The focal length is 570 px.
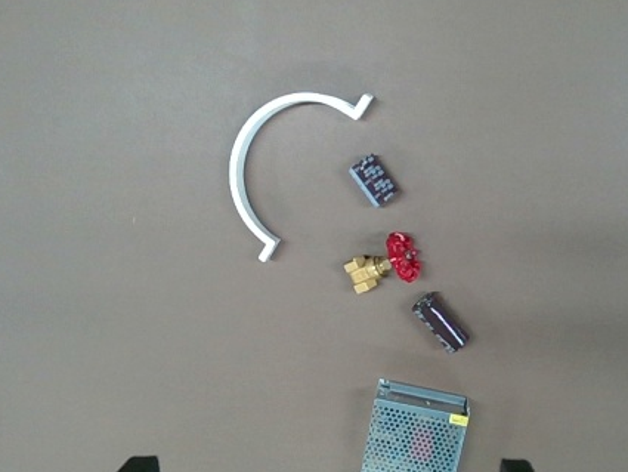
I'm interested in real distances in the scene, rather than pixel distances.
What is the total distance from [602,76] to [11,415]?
76.4 cm

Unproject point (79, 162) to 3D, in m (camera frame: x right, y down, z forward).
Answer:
(-0.253, -0.079, 0.651)

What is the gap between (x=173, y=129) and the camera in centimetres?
62.5

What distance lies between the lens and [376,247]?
0.600 m

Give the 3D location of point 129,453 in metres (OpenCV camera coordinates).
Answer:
(-0.221, 0.261, 0.691)

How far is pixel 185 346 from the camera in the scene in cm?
65.8

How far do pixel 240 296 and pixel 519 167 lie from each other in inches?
12.78

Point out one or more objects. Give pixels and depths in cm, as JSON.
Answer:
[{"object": "dark cylindrical capacitor", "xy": [441, 324], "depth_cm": 57.1}]

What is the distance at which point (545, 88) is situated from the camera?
0.545 m

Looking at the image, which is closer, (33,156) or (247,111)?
(247,111)

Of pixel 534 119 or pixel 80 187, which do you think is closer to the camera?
pixel 534 119

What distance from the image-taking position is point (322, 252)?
0.612 meters

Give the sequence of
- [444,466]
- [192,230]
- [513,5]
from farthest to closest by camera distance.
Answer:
1. [192,230]
2. [444,466]
3. [513,5]

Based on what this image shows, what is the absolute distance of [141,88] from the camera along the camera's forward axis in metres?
0.626

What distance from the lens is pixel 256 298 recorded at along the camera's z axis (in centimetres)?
63.3

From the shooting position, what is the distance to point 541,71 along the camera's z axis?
1.785ft

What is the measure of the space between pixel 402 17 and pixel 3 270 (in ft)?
1.720

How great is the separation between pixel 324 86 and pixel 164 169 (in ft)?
0.631
